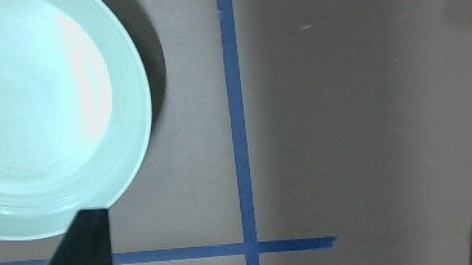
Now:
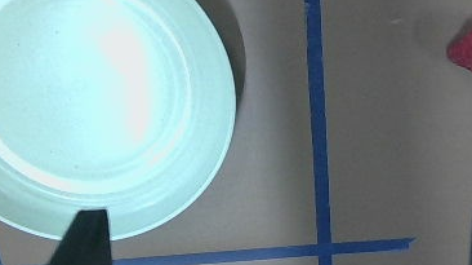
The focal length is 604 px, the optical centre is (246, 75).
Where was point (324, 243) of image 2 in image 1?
[250, 242]
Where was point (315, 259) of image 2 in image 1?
[242, 257]
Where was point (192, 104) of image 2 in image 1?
[114, 106]
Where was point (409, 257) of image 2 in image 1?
[333, 256]
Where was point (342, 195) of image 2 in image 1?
[265, 195]
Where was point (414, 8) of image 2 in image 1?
[322, 14]
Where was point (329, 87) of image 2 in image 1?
[246, 90]
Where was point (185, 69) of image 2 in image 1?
[106, 73]
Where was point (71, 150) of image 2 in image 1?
[2, 152]
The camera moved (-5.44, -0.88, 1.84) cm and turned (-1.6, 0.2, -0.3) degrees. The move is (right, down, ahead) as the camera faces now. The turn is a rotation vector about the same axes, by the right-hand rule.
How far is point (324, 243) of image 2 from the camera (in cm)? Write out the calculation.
Same point in image 1: (250, 242)
Lens distortion: small
Without the rotation = (250, 242) rotated by (1.6, -0.2, 0.3) degrees = (247, 224)
Disparity in x = 247 - 324 = -77 px
Pixels from centre = 247 - 246 = 1 px
Depth = (focal length * move right - pixels from centre * move ahead) / disparity = (604 * (-5.44) - 1 * 1.84) / (-77) = (-3285.76 - 1.84) / (-77) = -3287.6 / (-77) = 42.7 cm
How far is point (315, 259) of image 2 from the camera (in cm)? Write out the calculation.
Same point in image 1: (242, 257)
Lens distortion: small
Without the rotation = (242, 257) rotated by (1.6, -0.2, 0.3) degrees = (239, 239)
Disparity in x = 239 - 315 = -76 px
Pixels from centre = 239 - 246 = -7 px
Depth = (focal length * move right - pixels from centre * move ahead) / disparity = (604 * (-5.44) - (-7) * 1.84) / (-76) = (-3285.76 - (-12.88)) / (-76) = -3272.88 / (-76) = 43.1 cm
